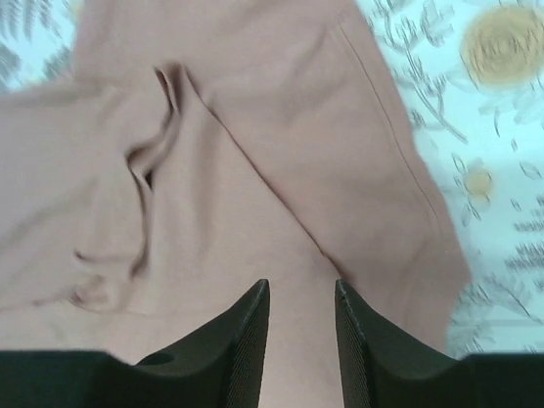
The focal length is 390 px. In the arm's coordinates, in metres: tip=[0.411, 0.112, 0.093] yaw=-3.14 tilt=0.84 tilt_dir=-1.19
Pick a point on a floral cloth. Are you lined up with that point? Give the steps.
Floral cloth: at (31, 29)
Where the gripper would land, going straight down: (356, 257)
Gap right in the picture ≈ -0.270 m
Gap up in the picture ≈ 0.168 m
Picture right, in the arm's axes = (cos(yaw), sin(yaw)) = (cos(-3.14), sin(-3.14)) = (-1.000, -0.002)
Picture up, in the arm's axes = (-sin(yaw), cos(yaw)) = (0.002, -1.000)
Move = gap right · picture right + gap up · picture up = -0.270 · (-1.000, -0.002) + 0.168 · (0.002, -1.000) = (0.270, -0.167) m
New position = tip + move = (0.411, 0.112) + (0.270, -0.167) = (0.681, -0.055) m
Distance to move = √(0.270² + (-0.167)²) = 0.317 m
Lined up (within 0.02 m)? 0.317 ≥ 0.02, so no
